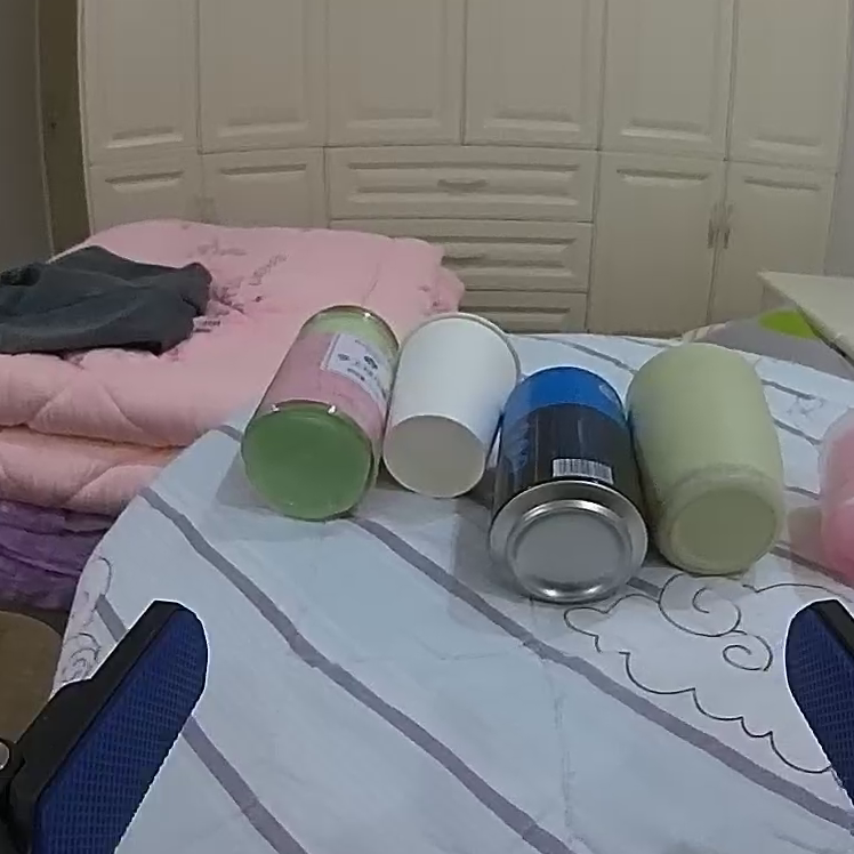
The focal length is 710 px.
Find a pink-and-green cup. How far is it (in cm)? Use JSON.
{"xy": [320, 430], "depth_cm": 31.7}
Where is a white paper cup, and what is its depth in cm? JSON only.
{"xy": [448, 405], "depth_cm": 34.4}
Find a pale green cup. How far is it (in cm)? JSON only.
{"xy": [708, 476], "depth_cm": 28.4}
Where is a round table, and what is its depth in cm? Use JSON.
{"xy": [462, 807], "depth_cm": 19.3}
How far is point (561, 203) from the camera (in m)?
2.008
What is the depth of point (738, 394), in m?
0.329
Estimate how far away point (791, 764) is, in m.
0.205
